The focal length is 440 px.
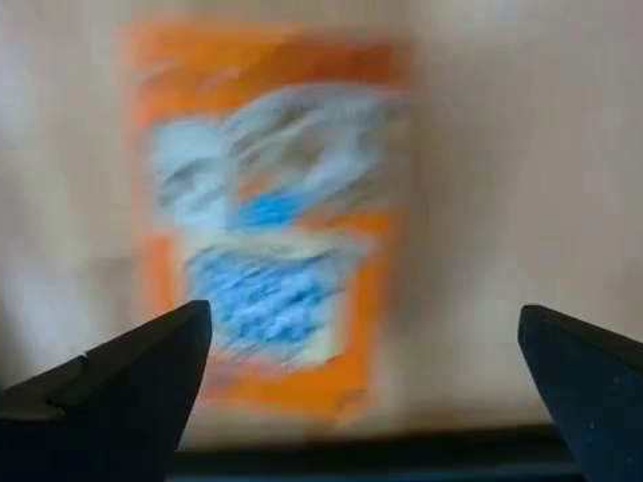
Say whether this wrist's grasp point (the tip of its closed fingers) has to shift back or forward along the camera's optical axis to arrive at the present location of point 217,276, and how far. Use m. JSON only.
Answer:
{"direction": "forward", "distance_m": 0.026}

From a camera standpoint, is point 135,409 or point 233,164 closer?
point 135,409

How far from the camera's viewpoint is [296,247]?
128 mm

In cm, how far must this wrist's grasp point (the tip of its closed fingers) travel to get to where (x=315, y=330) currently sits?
3.4

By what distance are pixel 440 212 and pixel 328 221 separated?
0.055 meters

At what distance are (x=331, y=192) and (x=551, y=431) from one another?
0.499 feet

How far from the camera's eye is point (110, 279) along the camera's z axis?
7.16 inches

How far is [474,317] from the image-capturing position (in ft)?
0.571

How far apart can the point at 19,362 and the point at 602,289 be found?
25.5 cm

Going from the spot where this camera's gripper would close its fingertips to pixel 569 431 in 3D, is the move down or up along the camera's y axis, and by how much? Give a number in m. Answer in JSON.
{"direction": "down", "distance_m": 0.020}

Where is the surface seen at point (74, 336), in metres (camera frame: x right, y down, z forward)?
(-0.110, 0.043, 0.194)

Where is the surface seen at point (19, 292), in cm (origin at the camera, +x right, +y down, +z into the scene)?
(-13.1, 2.2, 18.8)

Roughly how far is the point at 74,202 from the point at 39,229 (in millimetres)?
21

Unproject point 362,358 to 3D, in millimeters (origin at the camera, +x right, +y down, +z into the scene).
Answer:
(13, 38, 142)

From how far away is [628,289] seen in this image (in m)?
0.164

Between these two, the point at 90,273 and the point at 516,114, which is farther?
the point at 90,273

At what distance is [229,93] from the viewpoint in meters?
0.114

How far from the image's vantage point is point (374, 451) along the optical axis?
0.640 ft

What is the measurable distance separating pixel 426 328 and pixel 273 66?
119mm

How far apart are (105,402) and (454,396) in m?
0.160

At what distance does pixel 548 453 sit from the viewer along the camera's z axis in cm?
17.9

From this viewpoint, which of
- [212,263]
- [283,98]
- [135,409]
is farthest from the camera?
[212,263]

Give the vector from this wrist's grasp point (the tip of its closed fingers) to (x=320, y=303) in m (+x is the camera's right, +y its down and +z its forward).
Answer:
(-0.012, -0.001, 0.026)

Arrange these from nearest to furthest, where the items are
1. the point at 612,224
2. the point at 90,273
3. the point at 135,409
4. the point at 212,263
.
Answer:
the point at 135,409 < the point at 212,263 < the point at 612,224 < the point at 90,273

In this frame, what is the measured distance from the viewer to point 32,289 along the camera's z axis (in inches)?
7.36

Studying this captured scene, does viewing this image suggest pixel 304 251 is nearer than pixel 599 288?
Yes

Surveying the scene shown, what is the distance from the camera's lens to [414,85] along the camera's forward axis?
14.5 cm
